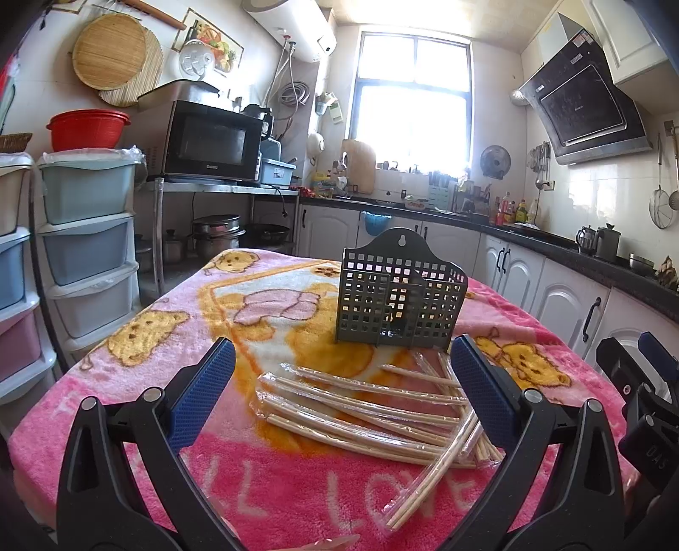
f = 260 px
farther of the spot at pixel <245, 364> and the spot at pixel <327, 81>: spot at pixel <327, 81>
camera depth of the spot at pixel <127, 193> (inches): 21.8
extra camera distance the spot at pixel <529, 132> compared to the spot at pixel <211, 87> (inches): 37.3
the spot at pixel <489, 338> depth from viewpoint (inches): 15.8
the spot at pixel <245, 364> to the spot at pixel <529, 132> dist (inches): 104.4
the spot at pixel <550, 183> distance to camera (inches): 54.7
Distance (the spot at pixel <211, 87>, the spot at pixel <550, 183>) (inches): 84.5
